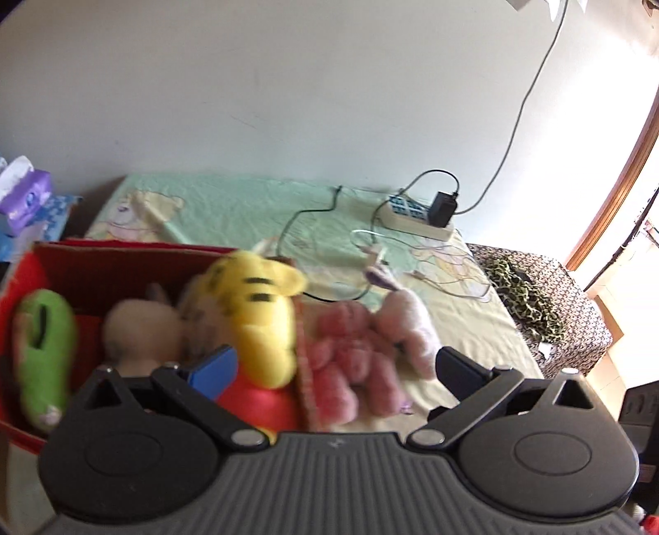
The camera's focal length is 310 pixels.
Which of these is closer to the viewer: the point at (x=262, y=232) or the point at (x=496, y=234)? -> The point at (x=262, y=232).
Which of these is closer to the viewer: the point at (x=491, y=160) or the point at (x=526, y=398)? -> The point at (x=526, y=398).
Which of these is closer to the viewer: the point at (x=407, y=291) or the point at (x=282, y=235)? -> The point at (x=407, y=291).
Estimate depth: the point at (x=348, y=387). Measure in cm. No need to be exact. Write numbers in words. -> Thirty-one centimetres.
